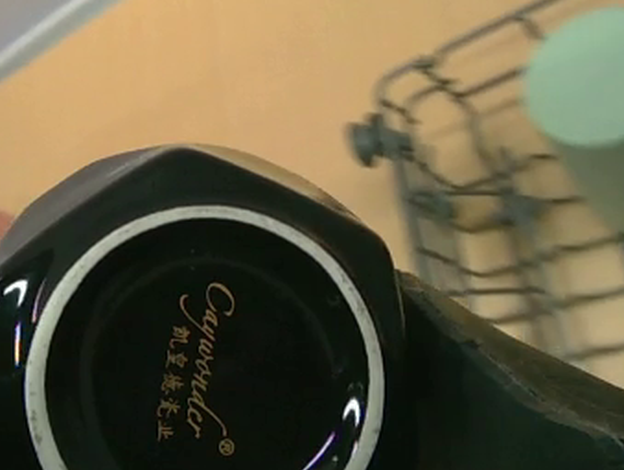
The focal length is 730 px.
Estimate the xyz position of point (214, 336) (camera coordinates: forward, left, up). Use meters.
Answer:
(0.113, 0.015, -0.016)

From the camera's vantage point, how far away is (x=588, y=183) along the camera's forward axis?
0.346 metres

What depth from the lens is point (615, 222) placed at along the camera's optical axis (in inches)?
15.77

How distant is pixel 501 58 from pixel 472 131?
51 mm

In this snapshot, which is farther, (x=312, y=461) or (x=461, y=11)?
(x=461, y=11)

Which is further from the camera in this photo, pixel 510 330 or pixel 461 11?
pixel 461 11

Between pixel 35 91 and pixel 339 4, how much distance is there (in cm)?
38.4

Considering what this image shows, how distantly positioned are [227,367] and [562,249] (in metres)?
0.357

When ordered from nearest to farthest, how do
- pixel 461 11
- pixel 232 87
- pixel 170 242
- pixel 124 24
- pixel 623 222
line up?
pixel 170 242, pixel 623 222, pixel 461 11, pixel 232 87, pixel 124 24

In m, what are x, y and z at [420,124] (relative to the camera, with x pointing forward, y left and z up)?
(0.502, -0.072, 0.075)

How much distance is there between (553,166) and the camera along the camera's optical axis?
1.469 feet

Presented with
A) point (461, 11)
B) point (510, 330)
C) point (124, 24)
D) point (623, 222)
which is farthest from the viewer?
point (124, 24)

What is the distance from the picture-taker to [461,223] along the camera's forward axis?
47.2 cm

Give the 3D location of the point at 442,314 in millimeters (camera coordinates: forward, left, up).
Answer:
(120, -20, -12)

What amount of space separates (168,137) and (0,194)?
252 mm

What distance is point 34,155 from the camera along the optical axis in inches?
29.18

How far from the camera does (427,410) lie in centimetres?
12.1

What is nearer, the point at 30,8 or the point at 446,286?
the point at 446,286

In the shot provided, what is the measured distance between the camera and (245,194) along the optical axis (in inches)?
4.41

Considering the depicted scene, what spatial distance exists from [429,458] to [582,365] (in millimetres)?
327

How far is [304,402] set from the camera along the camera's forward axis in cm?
11.4

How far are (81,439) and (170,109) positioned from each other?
561 millimetres

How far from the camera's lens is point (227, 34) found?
2.026 ft
